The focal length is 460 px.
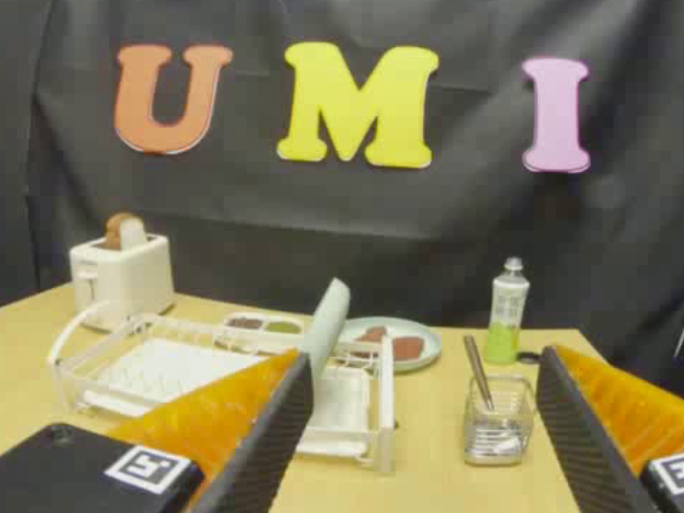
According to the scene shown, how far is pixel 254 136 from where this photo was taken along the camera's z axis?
98.8cm

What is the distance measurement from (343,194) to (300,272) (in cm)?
22.6

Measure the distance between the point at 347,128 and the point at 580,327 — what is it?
2.474 feet

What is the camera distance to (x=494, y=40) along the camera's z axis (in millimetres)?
871

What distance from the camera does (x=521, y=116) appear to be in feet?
2.927

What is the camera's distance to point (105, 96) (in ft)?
3.221

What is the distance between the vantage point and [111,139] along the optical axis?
1.009 m

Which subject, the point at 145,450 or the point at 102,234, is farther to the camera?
the point at 102,234

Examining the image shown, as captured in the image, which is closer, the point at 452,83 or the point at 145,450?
the point at 145,450

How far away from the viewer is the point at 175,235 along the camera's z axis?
105.7 cm

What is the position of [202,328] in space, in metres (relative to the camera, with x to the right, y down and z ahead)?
(-0.225, 0.139, 0.712)

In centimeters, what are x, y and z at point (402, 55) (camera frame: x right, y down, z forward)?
(12.0, -49.9, 91.1)

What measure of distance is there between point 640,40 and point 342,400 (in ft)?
3.489

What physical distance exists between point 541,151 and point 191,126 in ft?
2.599

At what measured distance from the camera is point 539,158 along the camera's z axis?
902 mm

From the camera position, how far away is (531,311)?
992 mm

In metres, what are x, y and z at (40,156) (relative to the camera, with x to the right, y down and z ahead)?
(-0.815, -0.239, 1.000)

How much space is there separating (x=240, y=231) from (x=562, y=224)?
0.723 meters

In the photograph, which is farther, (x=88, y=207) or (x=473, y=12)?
(x=88, y=207)

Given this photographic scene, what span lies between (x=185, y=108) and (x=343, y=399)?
798 millimetres

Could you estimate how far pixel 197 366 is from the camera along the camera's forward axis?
659 mm

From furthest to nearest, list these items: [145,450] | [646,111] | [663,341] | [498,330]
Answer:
1. [663,341]
2. [646,111]
3. [498,330]
4. [145,450]

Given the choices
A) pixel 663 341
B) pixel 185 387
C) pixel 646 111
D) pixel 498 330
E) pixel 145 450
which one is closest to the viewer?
pixel 145 450
